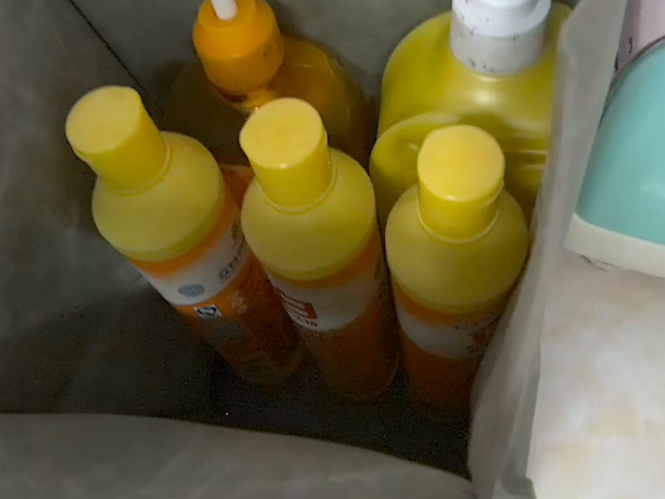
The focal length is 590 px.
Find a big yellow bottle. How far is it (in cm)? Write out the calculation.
Pixel: (164, 208)
Edge pixels: (145, 276), (230, 193)
Size in pixels = √((230 - 145)² + (276 - 193)²) = 119 px
Real size ≈ 5.0 cm
Distance from the camera = focal length × real size / size in pixels = 590 × 5.0 / 119 = 24.8 cm
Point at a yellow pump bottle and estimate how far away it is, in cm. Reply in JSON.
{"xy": [257, 65], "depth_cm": 24.9}
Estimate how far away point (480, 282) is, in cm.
21.8
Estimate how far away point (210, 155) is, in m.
0.252
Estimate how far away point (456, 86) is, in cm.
23.1
